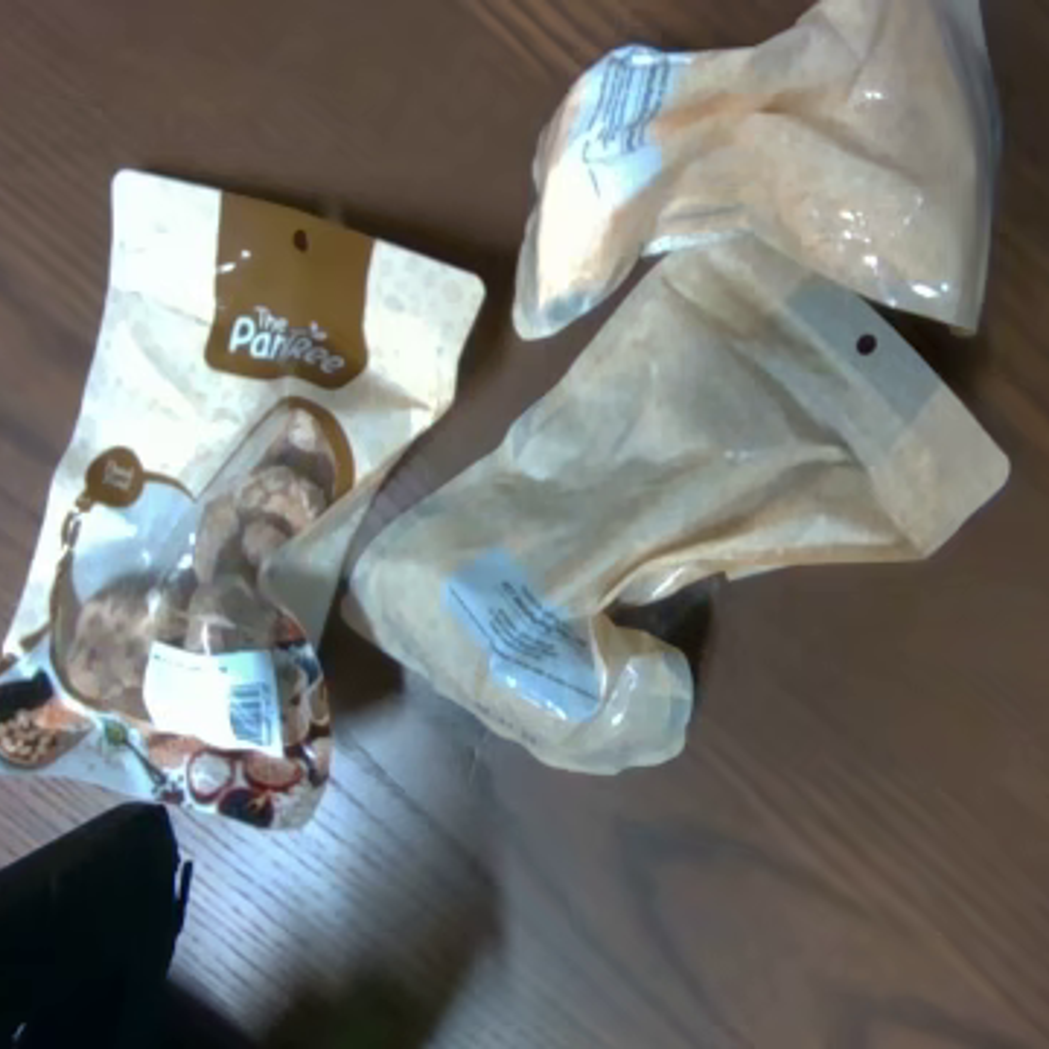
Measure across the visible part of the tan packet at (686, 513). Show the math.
Physical span ≈ 20.2 cm
Edge pixels: (478, 715), (882, 324)
Span in the image = √((882 − 478)² + (715 − 324)²) = 562 px
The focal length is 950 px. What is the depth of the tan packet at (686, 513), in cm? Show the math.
Distance = focal length × physical span ÷ span in the image = 950 × 20.2 ÷ 562 = 34.1 cm
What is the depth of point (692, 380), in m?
0.344
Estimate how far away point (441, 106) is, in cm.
36.6
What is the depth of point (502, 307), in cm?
36.9
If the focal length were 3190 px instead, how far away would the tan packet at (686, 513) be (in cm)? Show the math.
Distance = focal length × physical span ÷ span in the image = 3190 × 20.2 ÷ 562 = 114.7 cm
